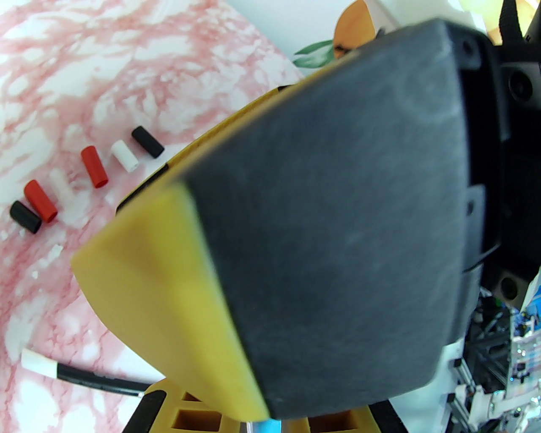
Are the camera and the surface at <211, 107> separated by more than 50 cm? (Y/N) N.
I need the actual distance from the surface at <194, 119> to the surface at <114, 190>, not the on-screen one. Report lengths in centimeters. Roughly 13.7 cm.
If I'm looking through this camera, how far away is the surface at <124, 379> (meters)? Around 0.181 m.
